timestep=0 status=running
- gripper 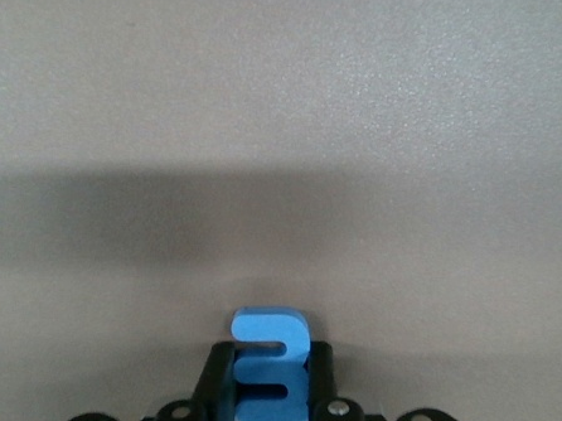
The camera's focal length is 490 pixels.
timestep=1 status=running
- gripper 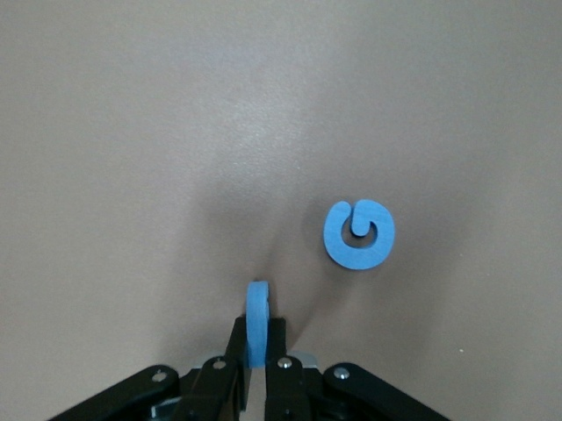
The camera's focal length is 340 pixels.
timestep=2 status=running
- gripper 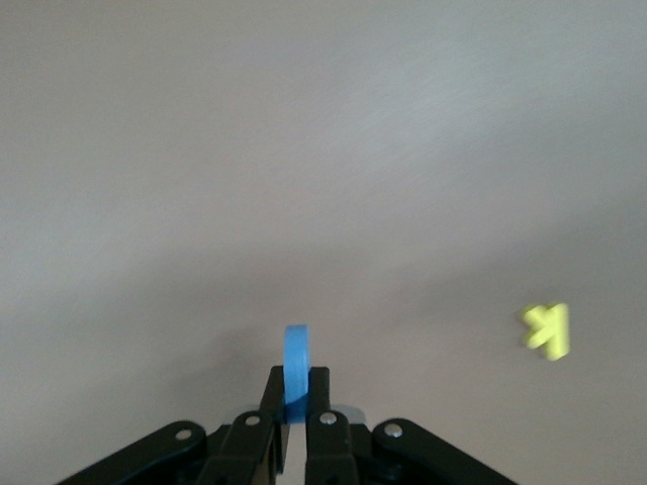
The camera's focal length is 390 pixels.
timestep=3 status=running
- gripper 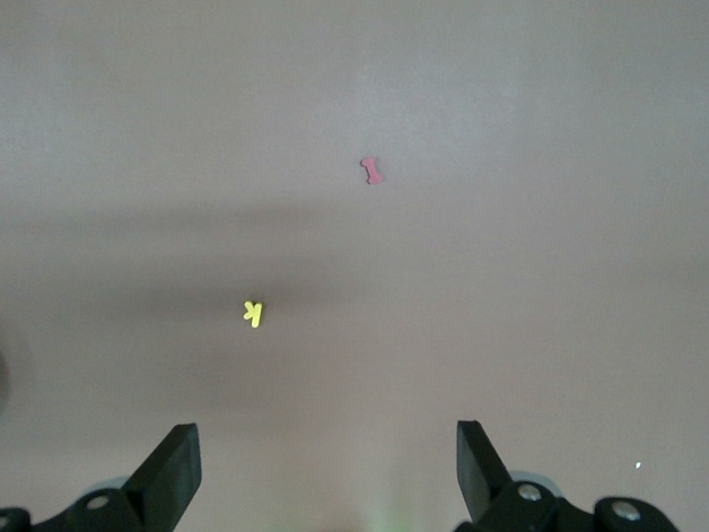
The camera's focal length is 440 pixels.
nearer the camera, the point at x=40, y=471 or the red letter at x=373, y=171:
the red letter at x=373, y=171
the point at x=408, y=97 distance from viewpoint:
527 mm
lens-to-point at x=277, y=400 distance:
622 mm
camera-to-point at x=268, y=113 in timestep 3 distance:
528 mm
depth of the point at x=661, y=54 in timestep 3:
521 mm
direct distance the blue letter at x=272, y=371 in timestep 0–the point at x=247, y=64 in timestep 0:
93 mm
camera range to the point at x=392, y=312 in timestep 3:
594 mm
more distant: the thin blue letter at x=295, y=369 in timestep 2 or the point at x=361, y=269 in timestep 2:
the point at x=361, y=269 in timestep 2
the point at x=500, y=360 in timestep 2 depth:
246 mm
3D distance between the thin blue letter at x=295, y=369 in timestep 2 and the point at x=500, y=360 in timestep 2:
165 mm
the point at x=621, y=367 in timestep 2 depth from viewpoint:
249 mm
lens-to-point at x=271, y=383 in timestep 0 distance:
157 mm
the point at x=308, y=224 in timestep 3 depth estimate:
562 mm
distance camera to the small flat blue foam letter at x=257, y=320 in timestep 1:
141 mm
